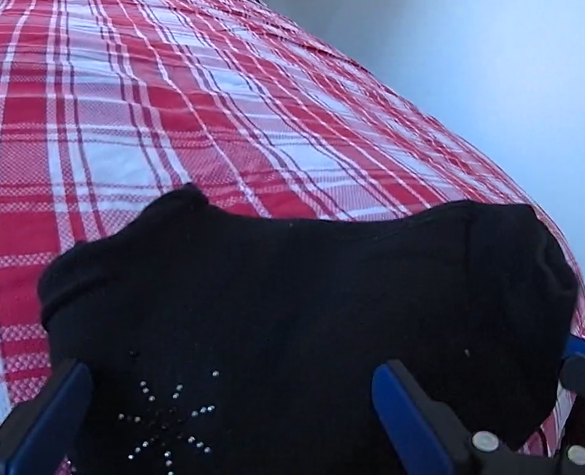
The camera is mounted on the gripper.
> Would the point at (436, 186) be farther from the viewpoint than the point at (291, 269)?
Yep
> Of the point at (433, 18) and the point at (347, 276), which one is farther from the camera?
point at (433, 18)
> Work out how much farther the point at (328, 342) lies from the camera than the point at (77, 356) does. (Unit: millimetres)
28
